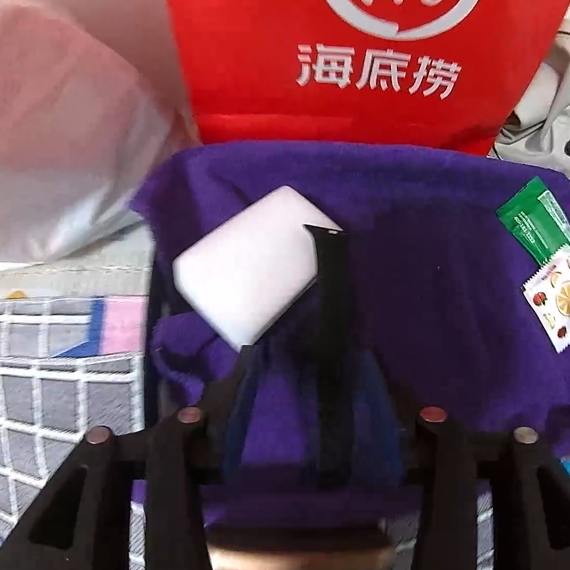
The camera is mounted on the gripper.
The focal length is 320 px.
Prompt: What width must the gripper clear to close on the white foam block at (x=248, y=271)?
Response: 51 mm.

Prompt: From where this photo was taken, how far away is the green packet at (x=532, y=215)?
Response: 211 mm.

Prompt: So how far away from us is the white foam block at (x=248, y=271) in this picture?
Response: 142 mm.

